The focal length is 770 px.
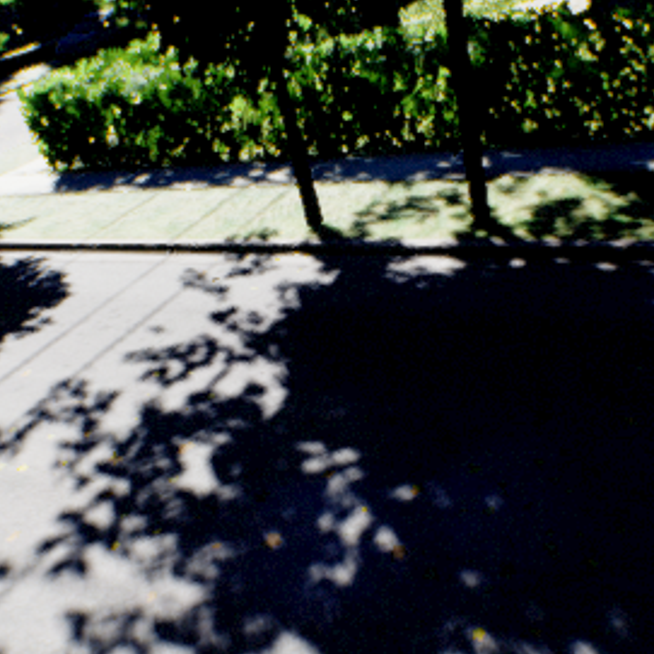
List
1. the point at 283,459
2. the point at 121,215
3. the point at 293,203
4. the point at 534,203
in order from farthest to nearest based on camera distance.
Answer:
the point at 121,215, the point at 293,203, the point at 534,203, the point at 283,459

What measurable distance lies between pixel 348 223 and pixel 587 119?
362 cm

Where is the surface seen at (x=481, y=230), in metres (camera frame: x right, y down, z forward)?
(1.83, -1.13, 9.07)

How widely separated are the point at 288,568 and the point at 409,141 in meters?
9.28

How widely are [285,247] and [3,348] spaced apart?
3.66 m

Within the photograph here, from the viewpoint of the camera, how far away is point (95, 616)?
5.24m

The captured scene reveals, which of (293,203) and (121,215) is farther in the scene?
(121,215)

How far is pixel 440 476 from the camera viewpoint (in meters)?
5.67

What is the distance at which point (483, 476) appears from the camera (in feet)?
18.2

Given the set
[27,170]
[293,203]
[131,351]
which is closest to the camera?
[131,351]

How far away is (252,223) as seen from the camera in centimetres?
1103

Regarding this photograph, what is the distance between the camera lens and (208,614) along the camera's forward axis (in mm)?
5019

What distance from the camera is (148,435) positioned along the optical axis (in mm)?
7046

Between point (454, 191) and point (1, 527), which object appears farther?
point (454, 191)

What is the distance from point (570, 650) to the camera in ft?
13.7

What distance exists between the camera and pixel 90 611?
208 inches

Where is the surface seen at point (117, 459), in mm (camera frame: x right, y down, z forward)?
(-1836, 1172, 6822)

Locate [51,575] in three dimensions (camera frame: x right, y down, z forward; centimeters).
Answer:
(-201, 183, 570)

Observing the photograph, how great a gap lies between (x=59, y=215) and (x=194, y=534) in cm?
924

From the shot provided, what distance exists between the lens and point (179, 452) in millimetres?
6697

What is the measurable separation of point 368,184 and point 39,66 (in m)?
28.2

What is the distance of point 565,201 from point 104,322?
5.76 meters

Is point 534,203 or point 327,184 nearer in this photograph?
point 534,203
